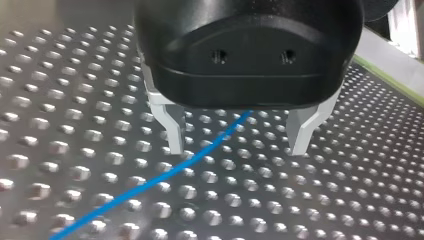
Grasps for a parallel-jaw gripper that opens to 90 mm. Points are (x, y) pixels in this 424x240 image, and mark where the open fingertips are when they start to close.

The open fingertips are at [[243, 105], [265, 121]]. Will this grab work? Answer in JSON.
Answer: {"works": false, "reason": "misses"}

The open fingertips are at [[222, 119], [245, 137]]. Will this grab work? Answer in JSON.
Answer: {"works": true}

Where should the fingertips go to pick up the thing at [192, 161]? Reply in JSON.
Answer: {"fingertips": [[203, 131], [233, 154]]}

